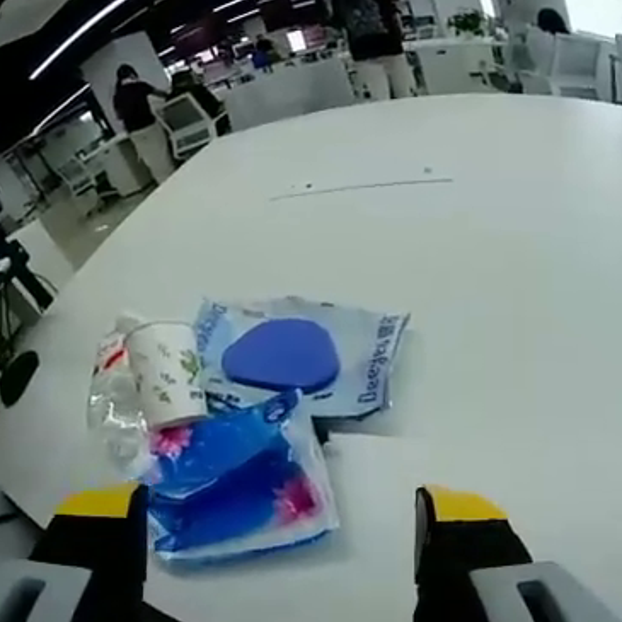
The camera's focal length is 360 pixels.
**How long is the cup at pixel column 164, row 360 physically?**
8.5 cm

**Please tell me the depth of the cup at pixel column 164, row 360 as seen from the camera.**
27.4 cm

